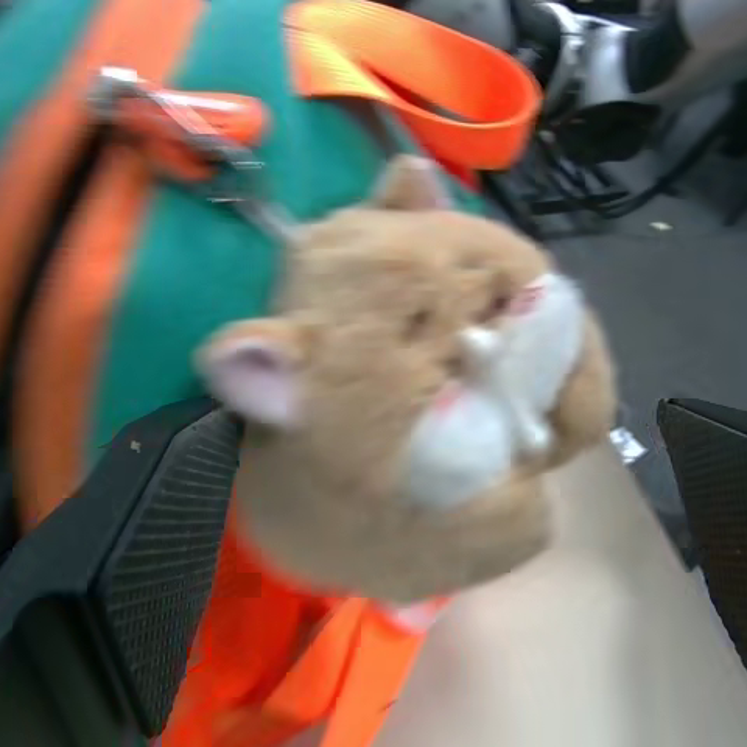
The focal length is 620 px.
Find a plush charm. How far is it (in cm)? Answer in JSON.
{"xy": [427, 369], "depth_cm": 10.1}
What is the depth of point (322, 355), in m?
0.100
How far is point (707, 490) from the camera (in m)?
0.092
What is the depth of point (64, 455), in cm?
9.9
